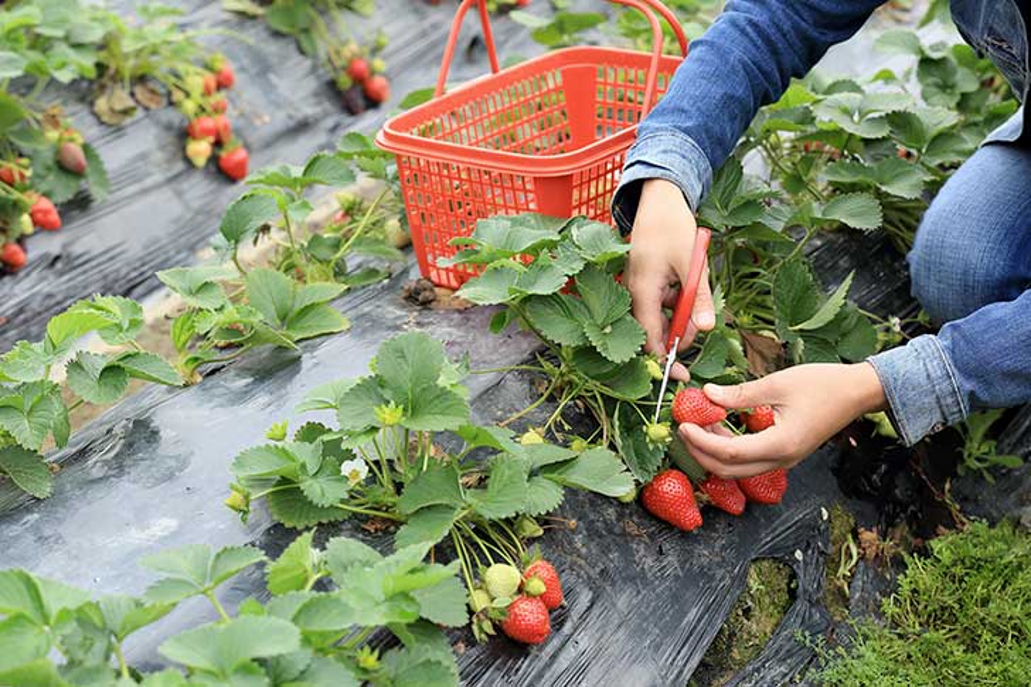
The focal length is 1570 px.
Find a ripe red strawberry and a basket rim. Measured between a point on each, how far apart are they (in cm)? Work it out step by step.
Ripe red strawberry: at (671, 500), depth ≈ 117.5 cm
Basket rim: at (509, 159), depth ≈ 128.5 cm
Difference in the image plane ≈ 29.5 cm
Depth difference = 128.5 − 117.5 = 11.0 cm
Total distance = √(difference in the image plane² + depth difference²) = √(29.5² + 11.0²) = 31.5 cm
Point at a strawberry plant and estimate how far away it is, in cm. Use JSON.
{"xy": [422, 469], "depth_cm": 110.6}
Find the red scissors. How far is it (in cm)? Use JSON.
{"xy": [684, 308], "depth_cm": 116.2}
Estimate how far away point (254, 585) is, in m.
1.058
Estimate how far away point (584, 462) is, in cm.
112.5
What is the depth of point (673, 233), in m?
1.185
